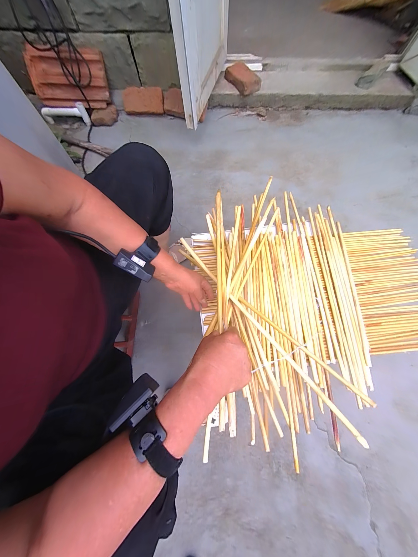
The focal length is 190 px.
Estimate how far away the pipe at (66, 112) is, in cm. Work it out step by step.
Opposite edges: (41, 112), (88, 114)
Actual size ≈ 26.7 cm
Size in pixels = √((88 - 41)² + (114 - 112)²) = 47 px
Distance = focal length · actual size / size in pixels = 190 · 26.7 / 47 = 107.9 cm
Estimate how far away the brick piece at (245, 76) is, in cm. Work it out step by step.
Opposite edges: (230, 65), (256, 92)
Actual size ≈ 21.0 cm
Size in pixels = √((256 - 230)² + (92 - 65)²) = 37 px
Distance = focal length · actual size / size in pixels = 190 · 21.0 / 37 = 107.8 cm
